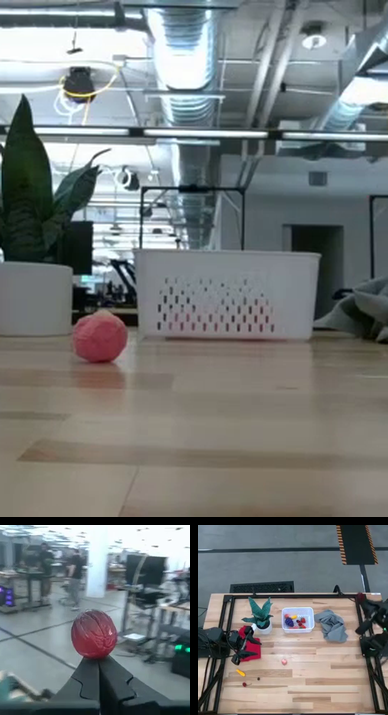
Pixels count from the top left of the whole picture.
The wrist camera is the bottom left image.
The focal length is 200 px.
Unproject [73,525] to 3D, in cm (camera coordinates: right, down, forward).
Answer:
(-59.3, -254.9, 541.0)

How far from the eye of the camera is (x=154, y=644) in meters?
3.225

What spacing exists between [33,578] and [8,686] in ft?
16.587

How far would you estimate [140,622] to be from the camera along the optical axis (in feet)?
14.937

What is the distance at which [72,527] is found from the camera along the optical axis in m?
5.423

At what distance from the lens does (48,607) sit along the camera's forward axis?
5.634 meters

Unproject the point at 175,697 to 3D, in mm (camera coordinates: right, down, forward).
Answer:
(901, 881, 2327)

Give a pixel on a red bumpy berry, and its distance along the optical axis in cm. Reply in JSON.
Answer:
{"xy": [94, 634], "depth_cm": 9.6}

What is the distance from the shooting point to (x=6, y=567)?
527.7 centimetres

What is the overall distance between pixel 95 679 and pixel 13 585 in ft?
18.724

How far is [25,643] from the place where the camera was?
333.0 cm

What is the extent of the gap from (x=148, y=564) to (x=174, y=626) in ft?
3.473

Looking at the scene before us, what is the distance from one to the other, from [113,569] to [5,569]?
2983 mm

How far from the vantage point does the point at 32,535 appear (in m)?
5.251

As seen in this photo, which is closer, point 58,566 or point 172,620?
point 172,620

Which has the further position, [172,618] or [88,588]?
[88,588]

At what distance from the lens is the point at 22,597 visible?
5.605m

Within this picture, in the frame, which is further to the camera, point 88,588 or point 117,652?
point 88,588
